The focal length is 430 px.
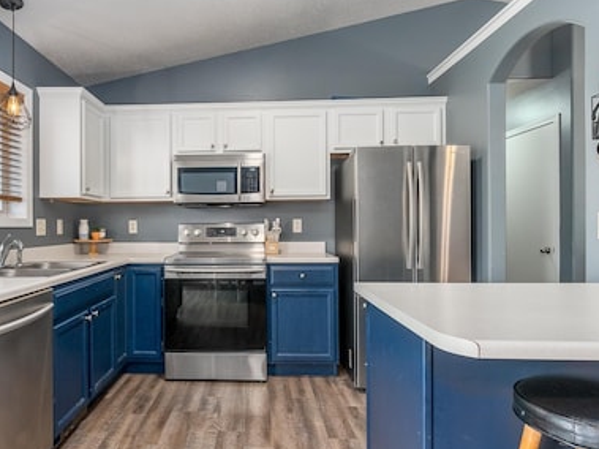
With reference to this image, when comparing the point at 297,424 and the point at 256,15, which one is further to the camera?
the point at 256,15

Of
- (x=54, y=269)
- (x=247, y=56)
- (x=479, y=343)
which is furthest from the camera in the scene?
(x=247, y=56)

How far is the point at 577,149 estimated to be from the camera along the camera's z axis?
3.64 m

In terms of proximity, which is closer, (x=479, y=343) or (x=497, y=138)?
(x=479, y=343)

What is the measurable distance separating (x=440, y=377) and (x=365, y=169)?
199 centimetres

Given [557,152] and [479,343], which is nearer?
[479,343]

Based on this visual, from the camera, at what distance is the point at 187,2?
8.89 ft

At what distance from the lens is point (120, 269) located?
2966 millimetres

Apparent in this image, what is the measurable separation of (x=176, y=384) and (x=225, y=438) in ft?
2.87

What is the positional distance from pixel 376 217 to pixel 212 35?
188 centimetres

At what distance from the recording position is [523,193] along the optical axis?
424 centimetres

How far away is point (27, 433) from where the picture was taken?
1.67 m

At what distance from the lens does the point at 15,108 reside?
216 centimetres

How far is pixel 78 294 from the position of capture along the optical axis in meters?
2.23

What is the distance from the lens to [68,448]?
2.05m

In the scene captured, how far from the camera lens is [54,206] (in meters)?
3.08

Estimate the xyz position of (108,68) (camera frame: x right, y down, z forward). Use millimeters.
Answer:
(-1617, -1308, 3397)

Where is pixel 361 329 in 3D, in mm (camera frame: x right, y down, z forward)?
(392, 716, 3008)

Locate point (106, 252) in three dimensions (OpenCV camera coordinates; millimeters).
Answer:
(-1732, 247, 3602)

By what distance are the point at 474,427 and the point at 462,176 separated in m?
2.15

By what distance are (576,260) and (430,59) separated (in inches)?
80.3

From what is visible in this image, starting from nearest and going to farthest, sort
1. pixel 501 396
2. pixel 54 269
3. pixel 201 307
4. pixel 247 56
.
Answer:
pixel 501 396 < pixel 54 269 < pixel 201 307 < pixel 247 56

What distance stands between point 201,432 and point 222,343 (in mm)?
820
